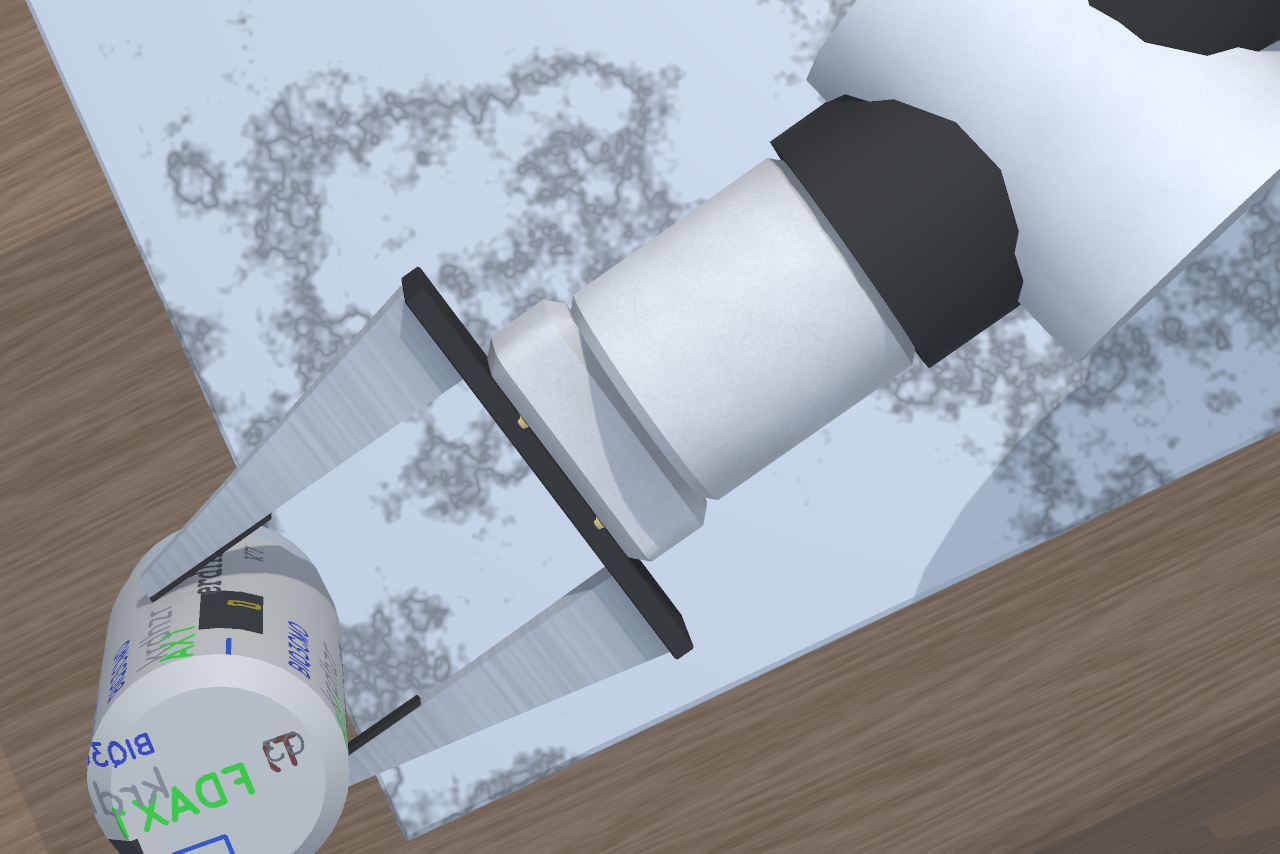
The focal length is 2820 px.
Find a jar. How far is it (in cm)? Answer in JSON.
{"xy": [222, 709], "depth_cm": 68.1}
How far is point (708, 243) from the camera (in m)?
0.704
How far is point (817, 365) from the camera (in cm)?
70.1
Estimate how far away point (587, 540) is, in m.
0.728
